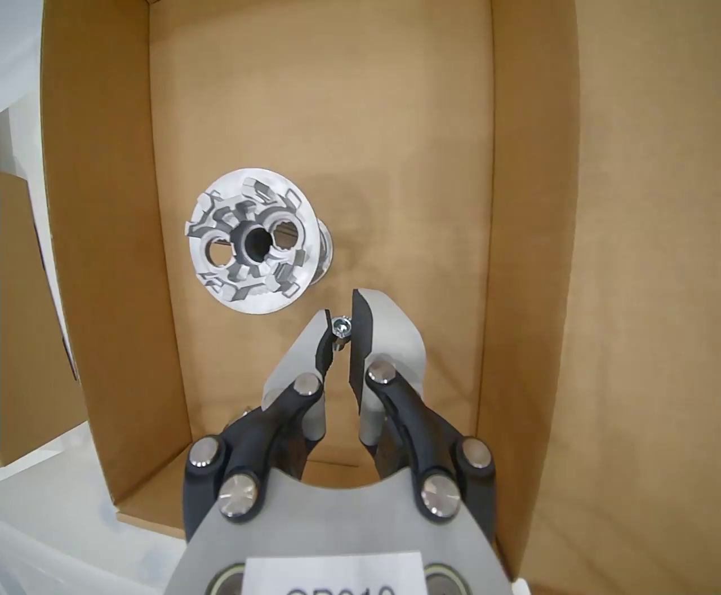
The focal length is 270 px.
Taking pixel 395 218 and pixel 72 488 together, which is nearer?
pixel 395 218

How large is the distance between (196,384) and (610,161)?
0.244 meters

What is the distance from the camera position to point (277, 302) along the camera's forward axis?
111 millimetres

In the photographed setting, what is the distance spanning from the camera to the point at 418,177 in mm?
150

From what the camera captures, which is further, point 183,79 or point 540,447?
point 183,79

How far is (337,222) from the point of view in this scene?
0.160 metres

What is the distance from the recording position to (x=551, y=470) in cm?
9.6

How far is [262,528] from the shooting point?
0.170 ft

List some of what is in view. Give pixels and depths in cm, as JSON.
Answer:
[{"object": "flanged hub", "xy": [250, 244], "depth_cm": 11.7}, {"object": "small bolt", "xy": [341, 327], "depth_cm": 12.0}, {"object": "cardboard box", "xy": [102, 282], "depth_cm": 13.8}]

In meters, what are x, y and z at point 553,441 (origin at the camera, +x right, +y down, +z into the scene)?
(0.073, 0.053, 0.094)

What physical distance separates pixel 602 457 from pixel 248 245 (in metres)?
0.154

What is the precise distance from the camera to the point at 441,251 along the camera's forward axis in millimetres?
154

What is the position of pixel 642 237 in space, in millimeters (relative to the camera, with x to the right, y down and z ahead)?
(85, -17, 73)

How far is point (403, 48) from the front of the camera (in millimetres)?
140

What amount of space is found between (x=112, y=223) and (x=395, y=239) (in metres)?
0.156

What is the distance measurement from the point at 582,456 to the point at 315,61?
0.222 m

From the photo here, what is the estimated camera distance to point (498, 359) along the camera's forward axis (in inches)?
5.41

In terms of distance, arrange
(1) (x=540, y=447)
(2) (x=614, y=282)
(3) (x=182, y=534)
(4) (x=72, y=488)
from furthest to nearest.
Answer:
(4) (x=72, y=488) > (3) (x=182, y=534) > (1) (x=540, y=447) > (2) (x=614, y=282)
